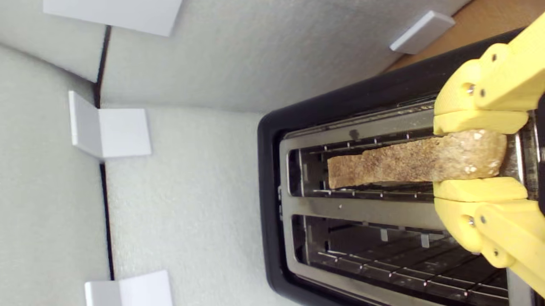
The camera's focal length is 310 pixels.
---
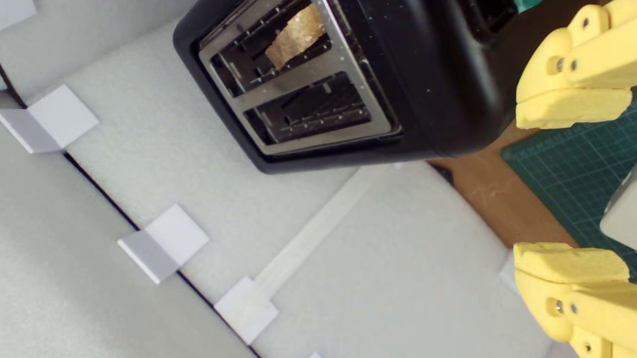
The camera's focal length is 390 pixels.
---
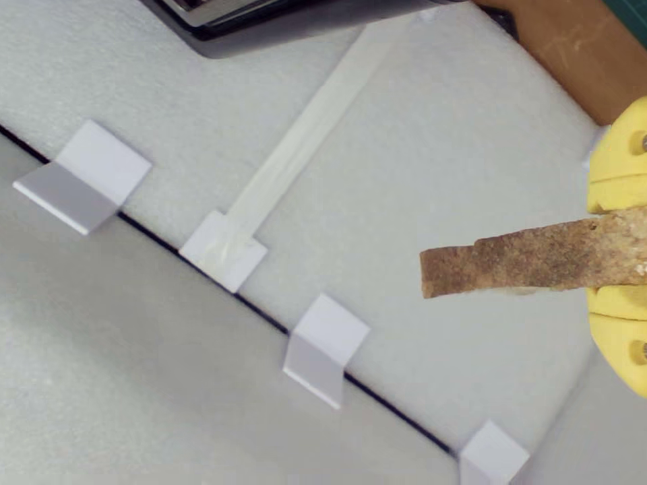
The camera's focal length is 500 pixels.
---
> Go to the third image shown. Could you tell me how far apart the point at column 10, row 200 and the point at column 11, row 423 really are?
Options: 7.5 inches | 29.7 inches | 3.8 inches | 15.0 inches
7.5 inches
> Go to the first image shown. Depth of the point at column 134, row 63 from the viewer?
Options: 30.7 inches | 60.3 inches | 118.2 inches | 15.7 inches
15.7 inches
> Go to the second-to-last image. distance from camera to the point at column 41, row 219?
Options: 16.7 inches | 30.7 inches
16.7 inches
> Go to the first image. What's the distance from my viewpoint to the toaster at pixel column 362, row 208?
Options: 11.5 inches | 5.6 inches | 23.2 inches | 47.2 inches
11.5 inches
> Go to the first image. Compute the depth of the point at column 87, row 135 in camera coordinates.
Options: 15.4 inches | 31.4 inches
15.4 inches
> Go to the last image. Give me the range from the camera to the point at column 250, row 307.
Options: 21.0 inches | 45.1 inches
21.0 inches
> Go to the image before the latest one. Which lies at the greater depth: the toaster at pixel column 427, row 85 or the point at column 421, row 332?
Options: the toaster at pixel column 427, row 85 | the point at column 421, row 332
the point at column 421, row 332
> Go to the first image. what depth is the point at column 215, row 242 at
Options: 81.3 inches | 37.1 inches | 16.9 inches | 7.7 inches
16.9 inches
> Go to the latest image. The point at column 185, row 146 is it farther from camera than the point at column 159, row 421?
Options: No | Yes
Yes
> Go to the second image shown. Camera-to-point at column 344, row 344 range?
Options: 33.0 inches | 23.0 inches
23.0 inches
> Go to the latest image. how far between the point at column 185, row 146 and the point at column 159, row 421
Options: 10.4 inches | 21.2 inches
10.4 inches
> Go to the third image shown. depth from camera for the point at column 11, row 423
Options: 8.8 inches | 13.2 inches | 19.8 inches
13.2 inches
